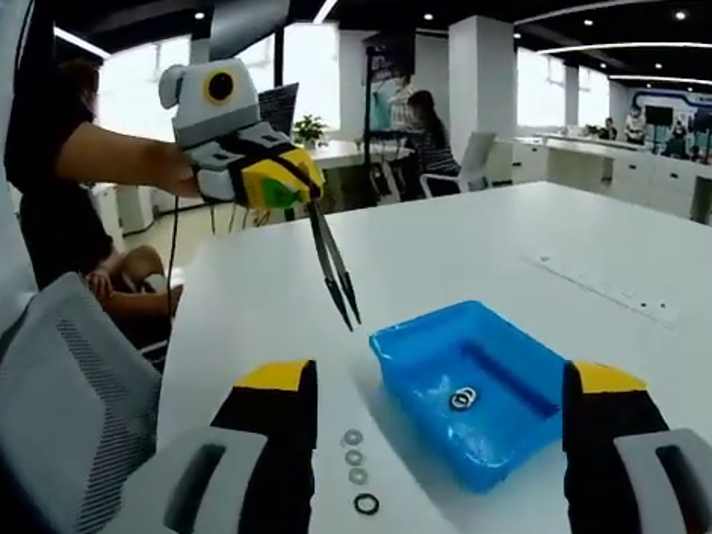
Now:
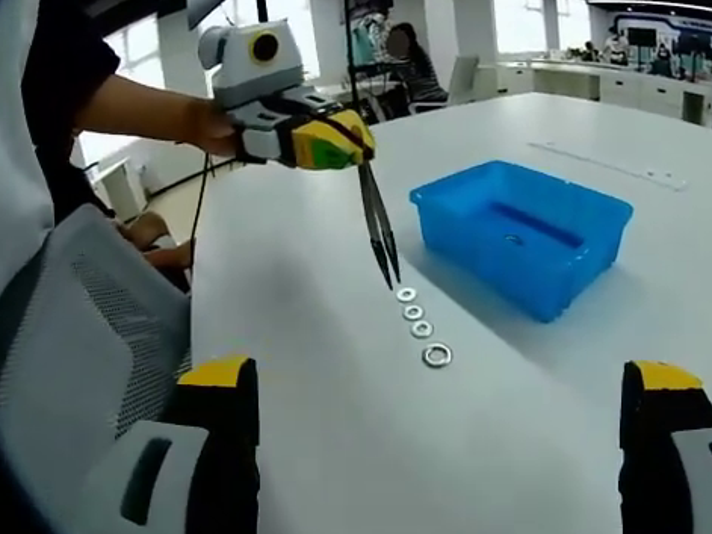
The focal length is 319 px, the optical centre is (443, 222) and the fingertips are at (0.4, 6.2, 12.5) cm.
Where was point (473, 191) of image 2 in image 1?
[443, 332]
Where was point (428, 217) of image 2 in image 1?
[384, 364]
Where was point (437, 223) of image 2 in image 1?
[392, 374]
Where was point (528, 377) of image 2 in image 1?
out of view
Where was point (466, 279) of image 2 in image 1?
[413, 431]
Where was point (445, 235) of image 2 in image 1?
[399, 387]
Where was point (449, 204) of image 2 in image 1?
[412, 351]
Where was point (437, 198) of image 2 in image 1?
[399, 344]
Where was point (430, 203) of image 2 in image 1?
[389, 351]
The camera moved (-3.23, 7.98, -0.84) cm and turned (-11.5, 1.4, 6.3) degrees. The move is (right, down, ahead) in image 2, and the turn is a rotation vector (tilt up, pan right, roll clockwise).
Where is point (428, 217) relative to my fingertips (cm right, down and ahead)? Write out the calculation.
In image 1: (384, 364)
Lens distortion: too large to triangulate
Depth ~ 28.0 cm
Right of the camera = (x - centre x) * depth / focal length = (428 - 443) * 28.0 / 319 = -1.3 cm
Down from the camera = (y - centre y) * depth / focal length = (217 - 222) * 28.0 / 319 = -0.4 cm
From the fingertips = (right, down, depth) - fingertips = (-1.3, -0.4, 28.0) - (0.4, 6.2, 12.5) = (-1.7, -6.6, 15.5) cm
If I closed now, would that point be between the fingertips? no
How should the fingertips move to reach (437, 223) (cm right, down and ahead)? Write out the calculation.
In image 1: (392, 374)
Lens distortion: too large to triangulate
Depth ~ 27.3 cm
Right of the camera = (x - centre x) * depth / focal length = (437 - 443) * 27.3 / 319 = -0.5 cm
Down from the camera = (y - centre y) * depth / focal length = (223 - 222) * 27.3 / 319 = 0.1 cm
From the fingertips = (right, down, depth) - fingertips = (-0.5, 0.1, 27.3) - (0.4, 6.2, 12.5) = (-0.9, -6.1, 14.8) cm
If I closed now, would that point be between the fingertips? no
